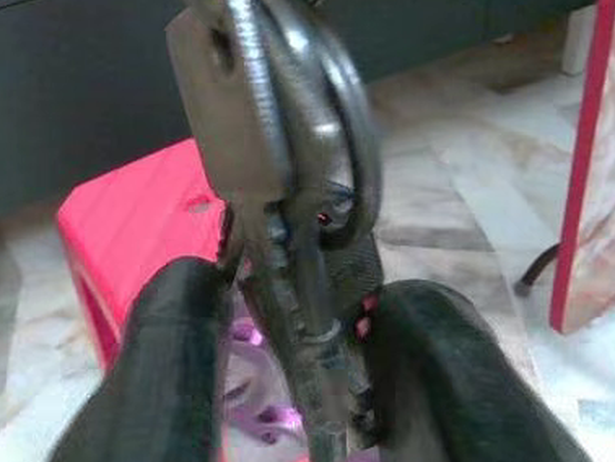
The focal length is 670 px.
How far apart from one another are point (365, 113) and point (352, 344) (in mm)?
34

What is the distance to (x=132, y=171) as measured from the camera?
2.480 feet

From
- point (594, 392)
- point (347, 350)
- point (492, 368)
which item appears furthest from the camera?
point (594, 392)

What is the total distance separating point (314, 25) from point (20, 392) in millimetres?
1148

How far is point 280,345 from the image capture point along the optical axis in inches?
3.67

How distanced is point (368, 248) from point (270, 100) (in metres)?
0.025

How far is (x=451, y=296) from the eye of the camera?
8.8 centimetres

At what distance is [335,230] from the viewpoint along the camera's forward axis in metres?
0.085

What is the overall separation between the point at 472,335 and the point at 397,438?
0.055 feet

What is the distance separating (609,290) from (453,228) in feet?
1.675

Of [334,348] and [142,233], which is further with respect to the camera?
[142,233]

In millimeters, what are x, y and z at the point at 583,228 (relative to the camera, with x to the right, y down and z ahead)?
(273, -2, 683)

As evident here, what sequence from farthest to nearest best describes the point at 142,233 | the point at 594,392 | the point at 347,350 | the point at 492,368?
1. the point at 594,392
2. the point at 142,233
3. the point at 347,350
4. the point at 492,368

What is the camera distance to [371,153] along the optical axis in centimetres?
7.8

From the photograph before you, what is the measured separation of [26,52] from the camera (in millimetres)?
965

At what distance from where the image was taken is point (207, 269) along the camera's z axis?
0.087 m

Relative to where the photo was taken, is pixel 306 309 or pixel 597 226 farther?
pixel 597 226

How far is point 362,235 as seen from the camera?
0.085 m

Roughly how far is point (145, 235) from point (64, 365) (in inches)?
22.25

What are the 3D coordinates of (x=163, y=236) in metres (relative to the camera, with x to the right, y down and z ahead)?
(-0.145, 0.006, 0.662)

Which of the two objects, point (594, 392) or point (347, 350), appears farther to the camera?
point (594, 392)

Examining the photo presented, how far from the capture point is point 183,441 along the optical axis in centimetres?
6.2

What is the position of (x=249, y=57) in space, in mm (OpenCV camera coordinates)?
(-7, -20, 76)
